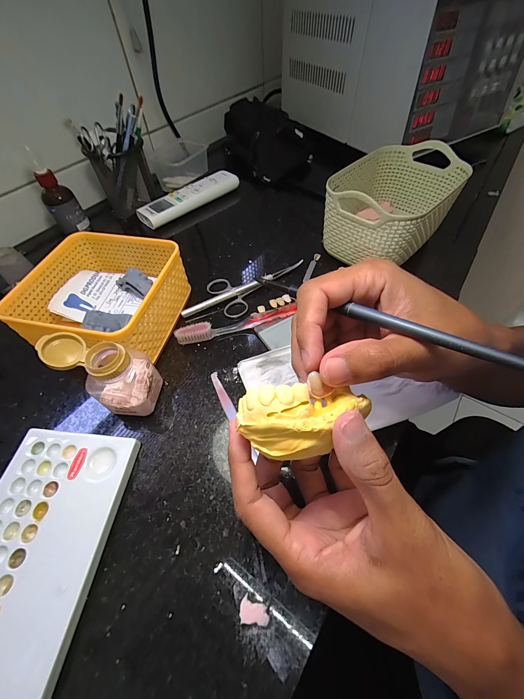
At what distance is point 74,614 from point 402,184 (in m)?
0.552

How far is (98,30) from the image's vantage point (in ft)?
1.498

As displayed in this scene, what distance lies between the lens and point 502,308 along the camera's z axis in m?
1.087

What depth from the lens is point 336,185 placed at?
33.6 centimetres

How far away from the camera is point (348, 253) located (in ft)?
1.103

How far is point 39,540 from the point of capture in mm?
188

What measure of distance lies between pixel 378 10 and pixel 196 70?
0.810 metres

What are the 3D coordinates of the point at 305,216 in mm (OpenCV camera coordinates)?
(67, -204, 424)

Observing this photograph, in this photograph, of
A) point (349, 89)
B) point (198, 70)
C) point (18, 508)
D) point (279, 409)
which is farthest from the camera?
point (198, 70)

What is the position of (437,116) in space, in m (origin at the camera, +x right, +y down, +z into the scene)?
(0.310, -0.412, 0.488)

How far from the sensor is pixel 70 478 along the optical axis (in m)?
0.209

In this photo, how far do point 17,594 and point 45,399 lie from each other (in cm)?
14.6

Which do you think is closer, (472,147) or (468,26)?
(468,26)

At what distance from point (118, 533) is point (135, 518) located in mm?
13

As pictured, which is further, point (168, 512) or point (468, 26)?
point (468, 26)

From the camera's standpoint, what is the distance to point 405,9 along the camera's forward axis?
1.246 ft

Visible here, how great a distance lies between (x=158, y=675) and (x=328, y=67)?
0.859 m

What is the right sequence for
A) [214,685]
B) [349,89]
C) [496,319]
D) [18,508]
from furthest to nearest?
[496,319] → [349,89] → [18,508] → [214,685]

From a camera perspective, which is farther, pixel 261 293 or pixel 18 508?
pixel 261 293

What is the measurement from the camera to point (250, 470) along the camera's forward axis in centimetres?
15.1

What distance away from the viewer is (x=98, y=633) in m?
0.168

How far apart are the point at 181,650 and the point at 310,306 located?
0.215 meters

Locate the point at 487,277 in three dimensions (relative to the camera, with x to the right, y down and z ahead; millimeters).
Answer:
(825, -264, 1009)
